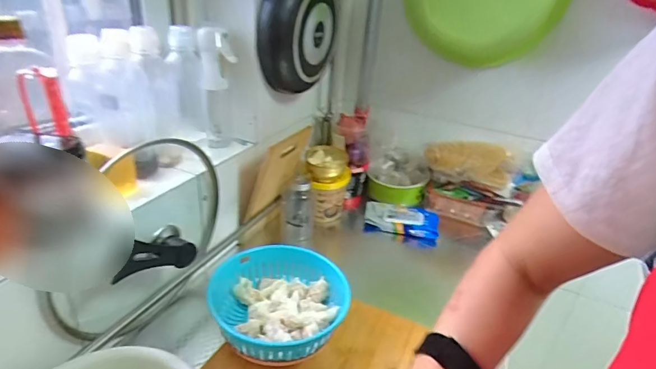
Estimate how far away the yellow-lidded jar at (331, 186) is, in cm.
97.1
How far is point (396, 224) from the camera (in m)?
1.019
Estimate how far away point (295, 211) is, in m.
0.913
